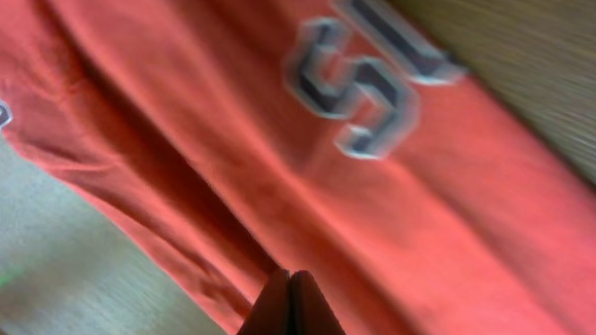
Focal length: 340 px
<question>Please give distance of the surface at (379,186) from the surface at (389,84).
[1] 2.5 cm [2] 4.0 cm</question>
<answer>[2] 4.0 cm</answer>
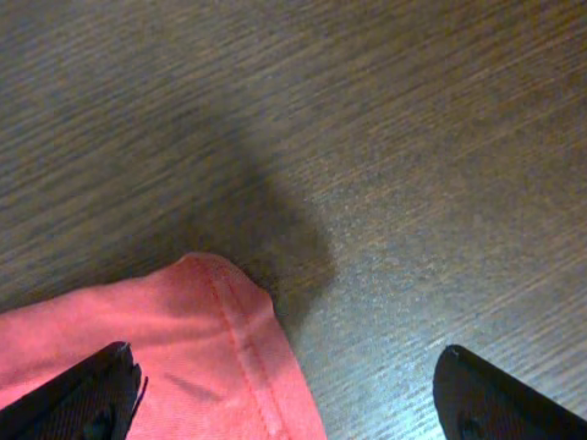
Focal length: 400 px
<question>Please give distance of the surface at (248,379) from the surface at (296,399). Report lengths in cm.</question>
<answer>1.7 cm.</answer>
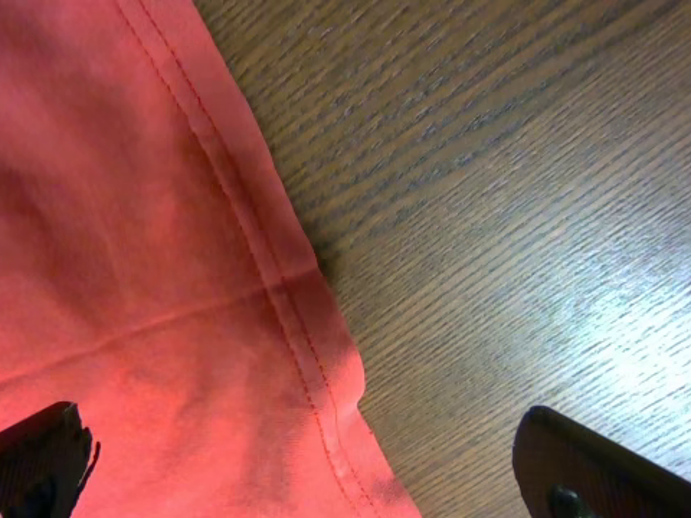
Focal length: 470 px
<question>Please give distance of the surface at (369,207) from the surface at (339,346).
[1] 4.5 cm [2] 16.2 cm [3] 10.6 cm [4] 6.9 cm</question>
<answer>[1] 4.5 cm</answer>
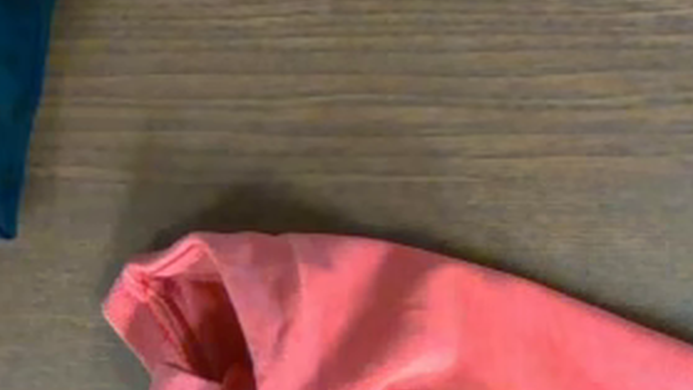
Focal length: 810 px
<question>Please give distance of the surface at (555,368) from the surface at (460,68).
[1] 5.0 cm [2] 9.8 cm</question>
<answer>[2] 9.8 cm</answer>
